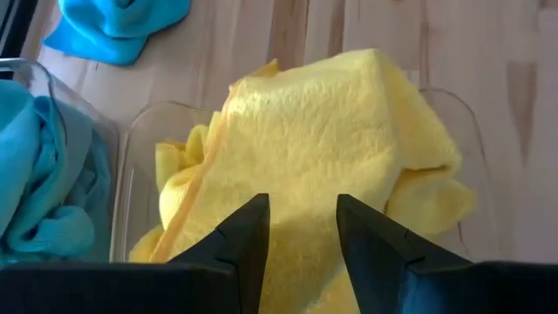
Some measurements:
Question: To point the jaws dead-on at the teal-blue microfiber towel at pixel (105, 27), how much should they move horizontally and vertically in the gripper's frame? Tell me briefly.
Answer: 21.1 cm to the left and 8.8 cm up, roughly.

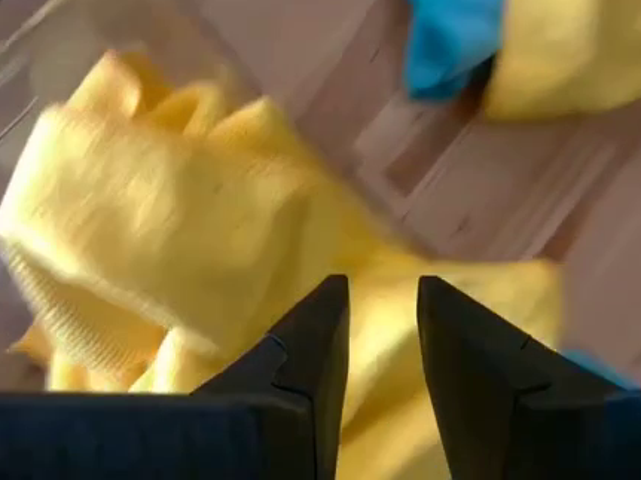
Question: To point the jaws dead-on at the yellow microfiber towel at pixel (625, 12), how much should they move horizontally and vertically in the gripper's frame? Tell me briefly.
Answer: 13.8 cm to the right and 7.1 cm up, roughly.

